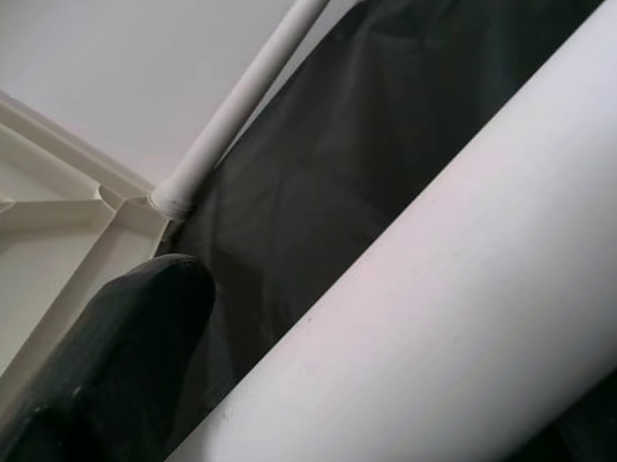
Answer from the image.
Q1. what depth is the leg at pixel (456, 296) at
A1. It's roughly 2.4 inches from the lens.

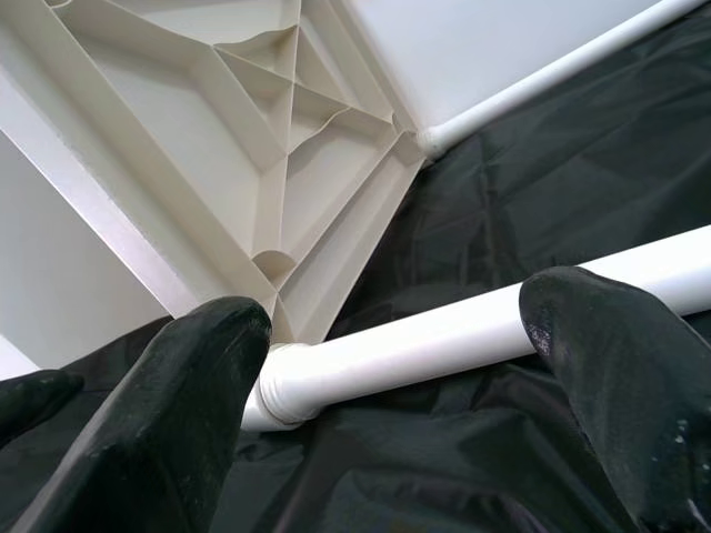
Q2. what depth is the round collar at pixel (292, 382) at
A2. It's roughly 11.4 inches from the lens.

